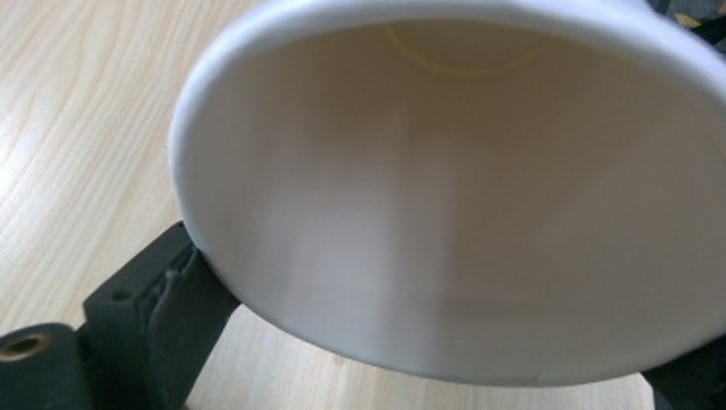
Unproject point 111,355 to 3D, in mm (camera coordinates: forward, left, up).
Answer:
(62, 36, -22)

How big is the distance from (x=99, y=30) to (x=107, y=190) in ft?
0.43

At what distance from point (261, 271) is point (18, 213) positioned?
0.23 metres

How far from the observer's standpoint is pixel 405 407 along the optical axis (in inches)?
7.99

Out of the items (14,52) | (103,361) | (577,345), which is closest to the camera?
(103,361)

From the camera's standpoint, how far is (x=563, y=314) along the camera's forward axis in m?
0.09

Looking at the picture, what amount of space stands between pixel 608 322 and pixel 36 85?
1.118ft

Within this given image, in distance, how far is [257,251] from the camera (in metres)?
0.09

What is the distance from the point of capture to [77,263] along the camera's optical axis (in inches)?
8.98

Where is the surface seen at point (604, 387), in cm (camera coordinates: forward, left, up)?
(20.7, -11.8, -8.9)

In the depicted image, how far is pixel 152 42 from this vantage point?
298 millimetres

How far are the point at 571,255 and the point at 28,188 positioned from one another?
0.28 meters

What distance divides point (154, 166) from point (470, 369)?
0.742 feet

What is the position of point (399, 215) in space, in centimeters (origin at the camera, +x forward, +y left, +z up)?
(10.0, -0.8, -0.3)

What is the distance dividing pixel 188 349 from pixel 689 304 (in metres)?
0.08

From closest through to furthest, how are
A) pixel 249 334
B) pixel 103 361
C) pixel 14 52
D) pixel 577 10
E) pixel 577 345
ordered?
pixel 577 10, pixel 103 361, pixel 577 345, pixel 249 334, pixel 14 52

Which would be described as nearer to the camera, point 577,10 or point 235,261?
point 577,10

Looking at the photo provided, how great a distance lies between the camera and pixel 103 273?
0.23 m

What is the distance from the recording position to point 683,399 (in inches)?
2.63

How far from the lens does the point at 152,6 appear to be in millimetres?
313

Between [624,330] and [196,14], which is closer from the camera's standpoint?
[624,330]

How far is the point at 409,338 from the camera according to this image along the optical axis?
0.10 m

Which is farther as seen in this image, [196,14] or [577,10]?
[196,14]
